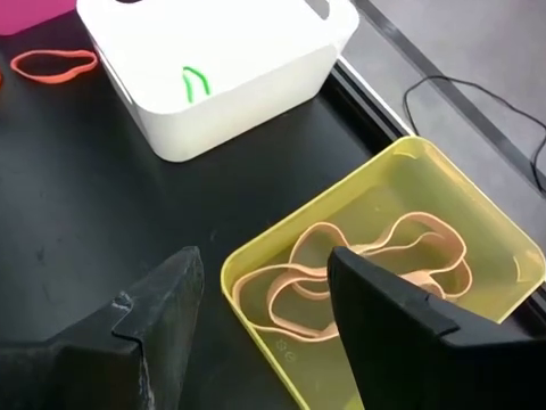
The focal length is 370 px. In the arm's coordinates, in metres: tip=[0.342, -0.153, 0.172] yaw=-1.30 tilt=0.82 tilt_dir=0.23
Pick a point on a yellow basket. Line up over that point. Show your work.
Yellow basket: at (494, 229)
Where the gripper would land: (246, 325)
Gap right in the picture ~ 0.174 m
Gap up in the picture ~ 0.065 m
Picture right, in the arm's axes = (cos(yaw), sin(yaw)) = (cos(-1.30), sin(-1.30)) = (0.267, -0.964)
Picture up, in the arm's axes = (-sin(yaw), cos(yaw)) = (0.964, 0.267)
Move = gap right * picture right + gap up * picture up = 0.174 * (0.267, -0.964) + 0.065 * (0.964, 0.267) = (0.109, -0.150) m
Goal = tip + move = (0.342, -0.153) + (0.109, -0.150) = (0.451, -0.303) m
Length of the move = sqrt(0.109**2 + (-0.150)**2) = 0.185 m
Lined up already (within 0.02 m)? 0.185 >= 0.02, so no
